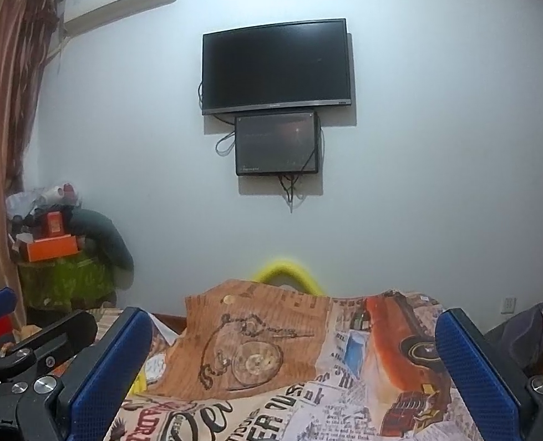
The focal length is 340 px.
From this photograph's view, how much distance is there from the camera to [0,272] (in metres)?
1.488

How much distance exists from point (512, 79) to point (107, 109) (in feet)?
7.435

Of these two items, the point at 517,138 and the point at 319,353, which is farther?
the point at 517,138

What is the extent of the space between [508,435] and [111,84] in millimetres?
2204

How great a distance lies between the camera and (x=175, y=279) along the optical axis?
185.0 cm

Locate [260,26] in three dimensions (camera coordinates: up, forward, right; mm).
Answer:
(955, 1499, -65)

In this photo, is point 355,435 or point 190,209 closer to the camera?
point 355,435

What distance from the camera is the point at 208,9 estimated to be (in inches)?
63.57

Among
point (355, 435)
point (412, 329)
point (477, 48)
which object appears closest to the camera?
point (355, 435)

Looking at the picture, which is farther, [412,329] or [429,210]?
[429,210]

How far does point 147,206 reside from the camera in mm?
1829

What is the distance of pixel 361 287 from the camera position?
1.642 metres

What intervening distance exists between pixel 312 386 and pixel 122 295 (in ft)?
5.533

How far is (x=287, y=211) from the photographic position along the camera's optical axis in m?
1.670

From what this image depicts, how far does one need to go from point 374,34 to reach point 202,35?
2.850 feet

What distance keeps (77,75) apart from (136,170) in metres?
0.847

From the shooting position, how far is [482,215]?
145.9 cm

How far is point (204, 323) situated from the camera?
0.881m

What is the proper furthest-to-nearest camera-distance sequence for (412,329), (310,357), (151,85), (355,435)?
(151,85) > (412,329) > (310,357) > (355,435)

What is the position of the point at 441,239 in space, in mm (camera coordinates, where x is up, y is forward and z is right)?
(-96, 1523, 823)

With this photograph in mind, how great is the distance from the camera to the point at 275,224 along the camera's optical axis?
1.691 m

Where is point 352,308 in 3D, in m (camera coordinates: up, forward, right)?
(-0.272, 1.010, 0.247)

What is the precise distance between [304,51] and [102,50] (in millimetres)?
1300
